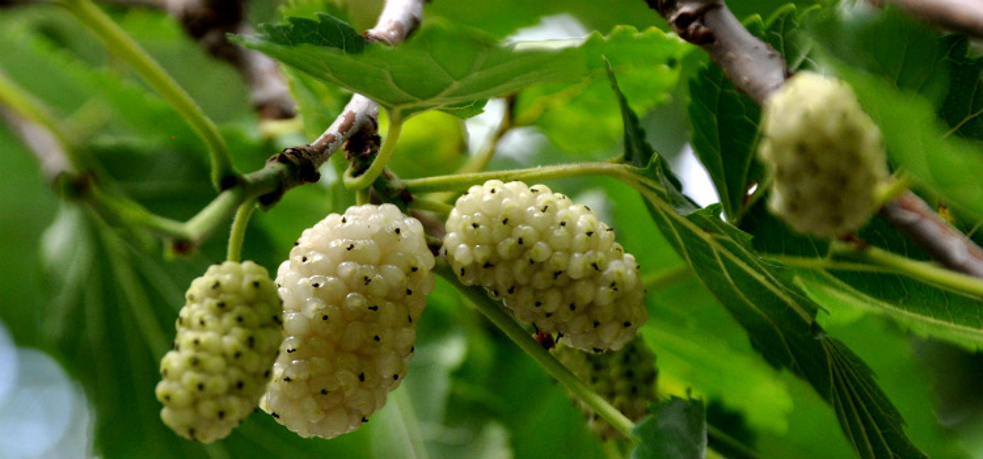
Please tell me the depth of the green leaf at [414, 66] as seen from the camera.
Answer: 15.9 centimetres
